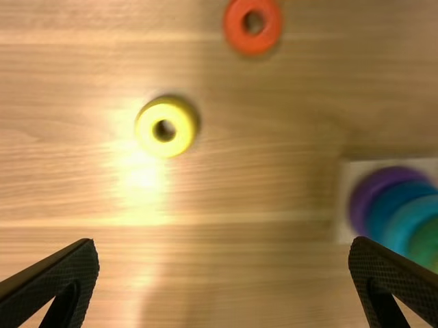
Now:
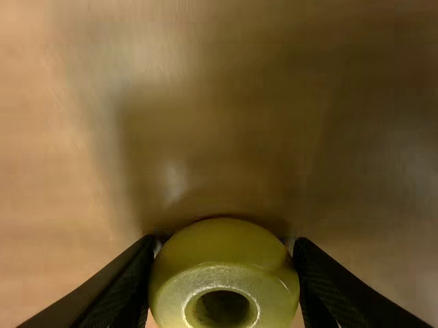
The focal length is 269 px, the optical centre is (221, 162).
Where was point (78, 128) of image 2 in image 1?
[108, 74]
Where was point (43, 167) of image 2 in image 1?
[91, 87]
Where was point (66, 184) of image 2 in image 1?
[97, 96]
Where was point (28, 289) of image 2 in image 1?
[63, 148]
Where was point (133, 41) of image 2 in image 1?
[132, 50]
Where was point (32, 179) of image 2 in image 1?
[85, 91]
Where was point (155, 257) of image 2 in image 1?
on the gripper
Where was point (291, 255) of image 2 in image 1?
on the gripper
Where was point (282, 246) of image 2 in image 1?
on the gripper
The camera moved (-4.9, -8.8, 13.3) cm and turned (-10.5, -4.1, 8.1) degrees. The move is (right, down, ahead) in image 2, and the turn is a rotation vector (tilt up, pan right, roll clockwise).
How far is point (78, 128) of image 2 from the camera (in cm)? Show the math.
Match in image 1: (108, 74)
Lens distortion: small
With the camera's turn undone = (108, 74) rotated by (10.5, 4.1, -8.1) degrees = (107, 36)
Disparity in y = 36 - 128 = -92 px
Pixels from centre = 36 - 162 = -126 px
Depth = (focal length * move down - pixels from centre * move ahead) / disparity = (269 * (-8.8) - (-126) * 13.3) / (-92) = (-2367.2 - (-1675.8)) / (-92) = -691.4 / (-92) = 7.5 cm
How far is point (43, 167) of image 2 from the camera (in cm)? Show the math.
Match in image 1: (91, 87)
Lens distortion: small
With the camera's turn undone = (91, 87) rotated by (10.5, 4.1, -8.1) degrees = (94, 53)
Disparity in y = 53 - 167 = -114 px
Pixels from centre = 53 - 162 = -109 px
Depth = (focal length * move down - pixels from centre * move ahead) / disparity = (269 * (-8.8) - (-109) * 13.3) / (-114) = (-2367.2 - (-1449.7)) / (-114) = -917.5 / (-114) = 8.0 cm
